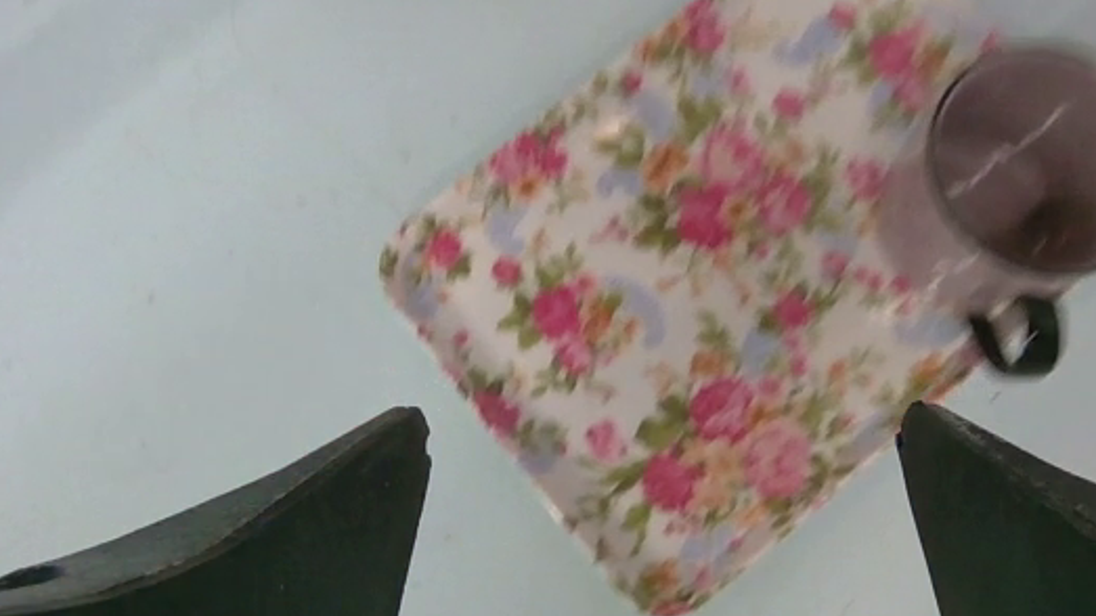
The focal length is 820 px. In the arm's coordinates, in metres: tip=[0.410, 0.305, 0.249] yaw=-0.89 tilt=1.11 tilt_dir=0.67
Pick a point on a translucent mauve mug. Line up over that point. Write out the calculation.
Translucent mauve mug: at (1029, 179)
Where the gripper would land: (665, 475)
Offset right in the picture ≈ 0.167 m
Offset up in the picture ≈ 0.131 m
Picture right, in the arm's axes = (cos(yaw), sin(yaw)) = (cos(-0.89), sin(-0.89)) = (0.629, -0.777)
Picture up, in the arm's axes = (-sin(yaw), cos(yaw)) = (0.777, 0.629)
Move = offset right × picture right + offset up × picture up = 0.167 × (0.629, -0.777) + 0.131 × (0.777, 0.629) = (0.207, -0.047) m
New position = tip + move = (0.410, 0.305) + (0.207, -0.047) = (0.617, 0.258) m
Distance to move = √(0.207² + (-0.047)²) = 0.212 m
Already lined up (within 0.02 m)? 0.212 ≥ 0.02, so no
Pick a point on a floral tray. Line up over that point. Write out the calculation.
Floral tray: at (656, 294)
Where the gripper would land: (665, 475)
Offset right in the picture ≈ -0.004 m
Offset up in the picture ≈ 0.082 m
Picture right, in the arm's axes = (cos(yaw), sin(yaw)) = (cos(-0.89), sin(-0.89)) = (0.629, -0.777)
Picture up, in the arm's axes = (-sin(yaw), cos(yaw)) = (0.777, 0.629)
Move = offset right × picture right + offset up × picture up = -0.004 × (0.629, -0.777) + 0.082 × (0.777, 0.629) = (0.061, 0.055) m
New position = tip + move = (0.410, 0.305) + (0.061, 0.055) = (0.471, 0.360) m
Distance to move = √(0.061² + 0.055²) = 0.082 m
Already lined up (within 0.02 m)? 0.082 ≥ 0.02, so no
